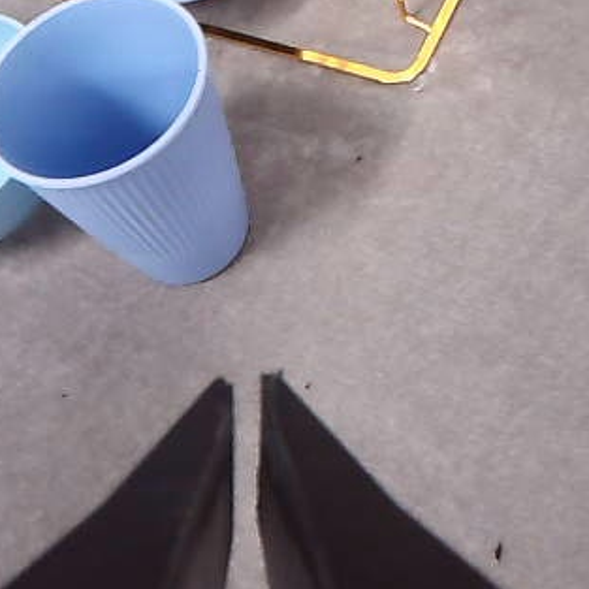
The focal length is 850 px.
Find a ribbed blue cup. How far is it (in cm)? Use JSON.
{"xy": [104, 111], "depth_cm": 33.9}
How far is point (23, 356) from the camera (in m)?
0.36
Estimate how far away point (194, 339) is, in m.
0.35
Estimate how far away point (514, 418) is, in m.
0.30
